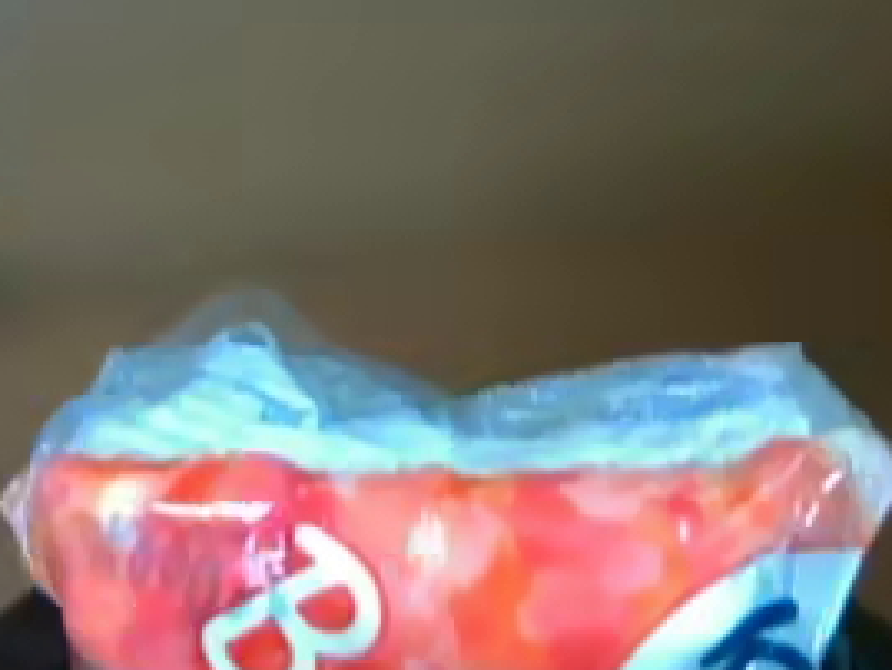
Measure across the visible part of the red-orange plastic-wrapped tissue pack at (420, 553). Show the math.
Real size ~ 5.7 cm
Edge pixels: (28, 553), (860, 553)
Size in the image = 860 - 28 = 832 px
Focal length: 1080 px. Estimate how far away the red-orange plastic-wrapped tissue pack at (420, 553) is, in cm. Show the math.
Distance = focal length * real size / size in the image = 1080 * 5.7 / 832 = 7.4 cm
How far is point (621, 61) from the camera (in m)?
0.493
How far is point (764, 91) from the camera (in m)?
0.537
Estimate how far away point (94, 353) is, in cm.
49.4
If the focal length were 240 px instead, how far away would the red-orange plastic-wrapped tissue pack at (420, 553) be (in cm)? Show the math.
Distance = focal length * real size / size in the image = 240 * 5.7 / 832 = 1.6 cm
